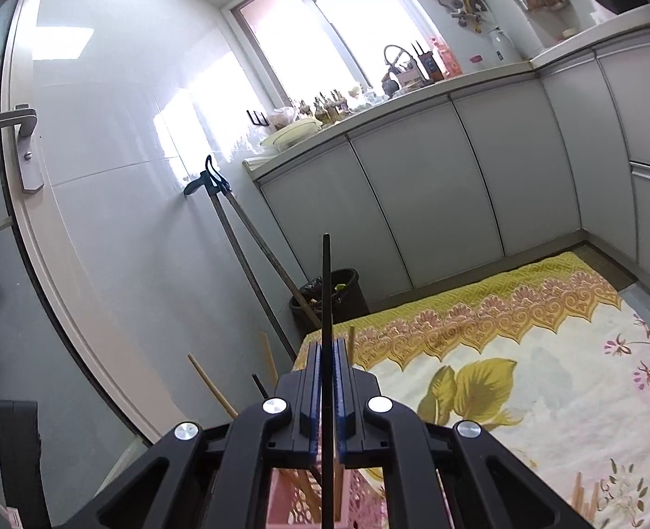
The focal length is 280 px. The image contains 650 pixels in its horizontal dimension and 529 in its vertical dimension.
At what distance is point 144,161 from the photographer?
23.72 inches

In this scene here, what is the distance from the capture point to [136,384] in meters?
0.319

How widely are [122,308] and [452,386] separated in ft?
1.931

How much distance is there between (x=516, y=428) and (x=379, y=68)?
5.838 ft

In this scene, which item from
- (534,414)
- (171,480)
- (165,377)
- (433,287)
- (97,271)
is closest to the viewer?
(171,480)

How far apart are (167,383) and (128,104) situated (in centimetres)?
75.3

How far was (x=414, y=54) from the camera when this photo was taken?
1.220 metres

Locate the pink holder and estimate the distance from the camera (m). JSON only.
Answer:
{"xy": [356, 515], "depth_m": 0.162}

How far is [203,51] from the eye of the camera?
3.438ft

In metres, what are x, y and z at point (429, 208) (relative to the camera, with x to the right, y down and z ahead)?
(0.376, -0.206, 0.970)

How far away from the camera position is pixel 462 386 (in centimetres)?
31.7

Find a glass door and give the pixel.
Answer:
(6,206)

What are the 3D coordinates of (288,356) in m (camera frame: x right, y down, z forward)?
(-0.118, 0.293, 0.872)

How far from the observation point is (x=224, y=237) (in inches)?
32.26

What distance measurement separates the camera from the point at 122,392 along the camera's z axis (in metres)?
0.292

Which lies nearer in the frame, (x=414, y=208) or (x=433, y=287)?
(x=414, y=208)

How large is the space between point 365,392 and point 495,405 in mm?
286

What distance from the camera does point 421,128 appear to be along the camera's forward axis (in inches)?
34.28

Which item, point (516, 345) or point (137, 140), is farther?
point (137, 140)
